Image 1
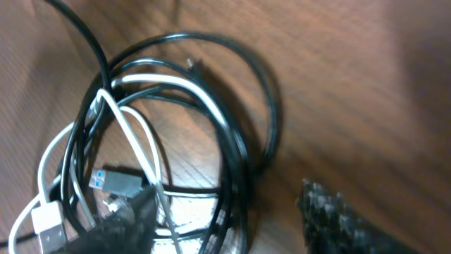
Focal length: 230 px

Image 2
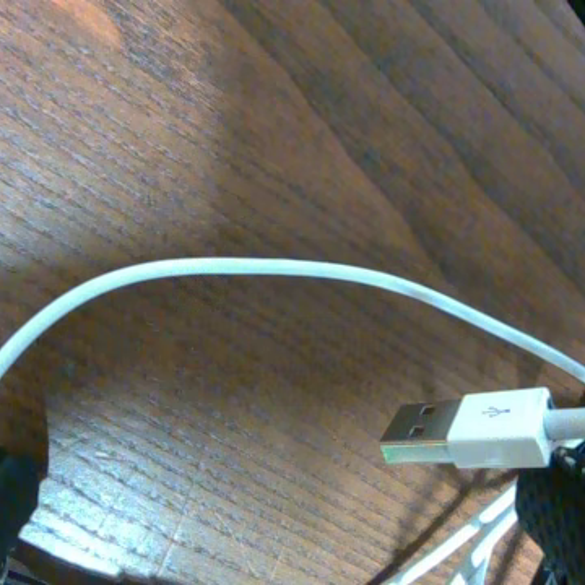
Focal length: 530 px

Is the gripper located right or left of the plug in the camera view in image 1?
right

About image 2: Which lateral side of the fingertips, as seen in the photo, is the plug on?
right

